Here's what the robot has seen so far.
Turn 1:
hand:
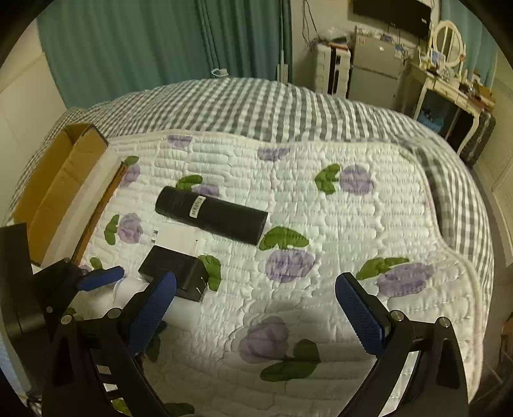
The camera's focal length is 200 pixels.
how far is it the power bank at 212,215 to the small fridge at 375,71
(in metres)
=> 1.680
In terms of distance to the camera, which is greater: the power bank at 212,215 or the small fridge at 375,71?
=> small fridge
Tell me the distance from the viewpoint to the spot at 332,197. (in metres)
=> 0.212
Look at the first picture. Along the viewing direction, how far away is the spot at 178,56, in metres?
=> 1.230
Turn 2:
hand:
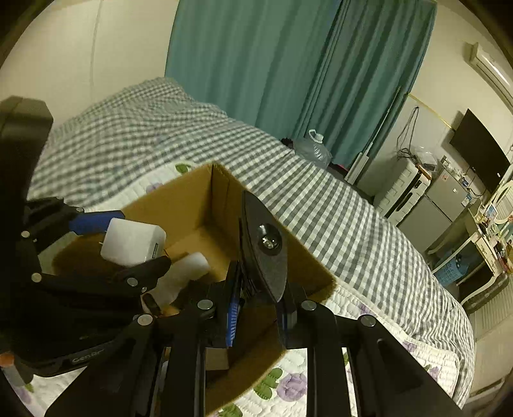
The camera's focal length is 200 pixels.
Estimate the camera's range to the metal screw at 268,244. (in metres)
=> 0.090
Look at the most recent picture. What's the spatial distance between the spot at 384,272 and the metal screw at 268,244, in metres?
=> 0.301
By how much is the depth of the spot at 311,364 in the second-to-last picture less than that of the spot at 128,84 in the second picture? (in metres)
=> 0.419
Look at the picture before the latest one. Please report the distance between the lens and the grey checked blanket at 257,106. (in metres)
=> 0.295
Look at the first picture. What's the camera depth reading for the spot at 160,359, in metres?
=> 0.147
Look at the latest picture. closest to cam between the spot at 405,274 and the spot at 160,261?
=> spot at 160,261
